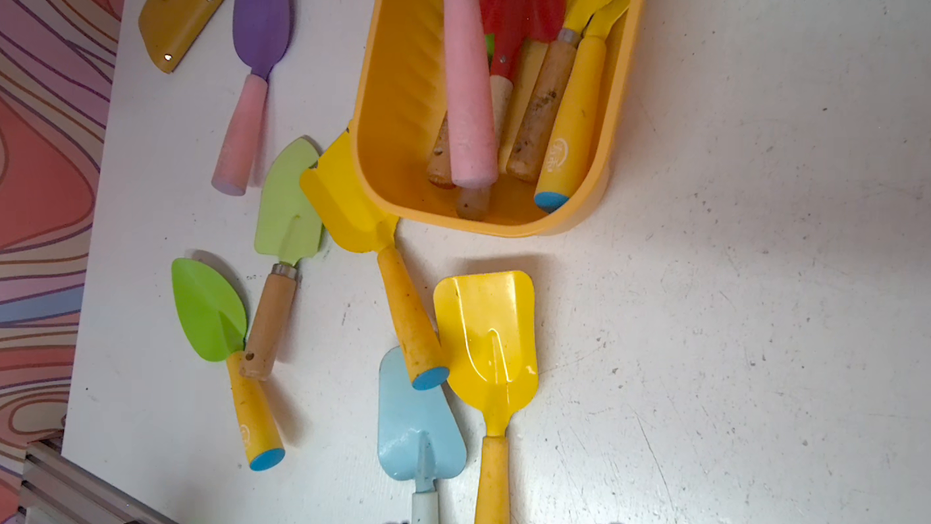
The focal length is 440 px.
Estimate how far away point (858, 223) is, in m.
0.234
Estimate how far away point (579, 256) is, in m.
0.289
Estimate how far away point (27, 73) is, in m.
0.481
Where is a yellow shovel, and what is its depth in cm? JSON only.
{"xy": [358, 225], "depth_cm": 35.2}
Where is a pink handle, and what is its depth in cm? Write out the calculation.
Pixel: (239, 145)
Edge pixels: (226, 193), (260, 78)
Apparent span = √((260 − 226)² + (193 − 78)²) = 120 px
Actual span ≈ 10.4 cm
Distance = focal length × actual span / apparent span = 440 × 10.4 / 120 = 38.1 cm
